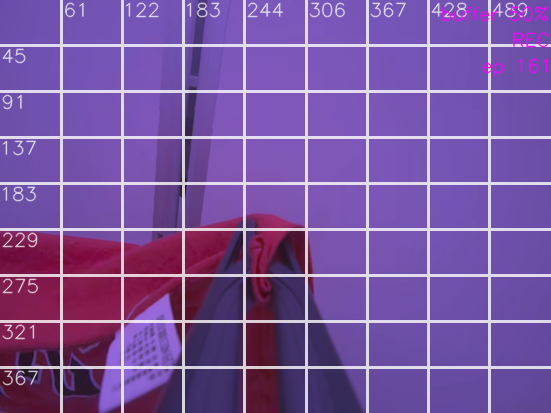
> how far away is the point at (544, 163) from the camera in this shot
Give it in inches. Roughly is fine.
17 inches
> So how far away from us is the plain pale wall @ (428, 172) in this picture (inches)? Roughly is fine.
17 inches
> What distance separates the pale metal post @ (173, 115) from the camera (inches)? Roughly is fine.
17 inches
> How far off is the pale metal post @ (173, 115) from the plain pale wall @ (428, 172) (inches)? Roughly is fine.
16 inches
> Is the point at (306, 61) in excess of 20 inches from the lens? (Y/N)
N
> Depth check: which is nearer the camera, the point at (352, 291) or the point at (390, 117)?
The point at (390, 117)
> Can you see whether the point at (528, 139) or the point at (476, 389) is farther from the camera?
The point at (476, 389)
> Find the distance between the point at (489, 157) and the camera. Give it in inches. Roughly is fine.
17 inches
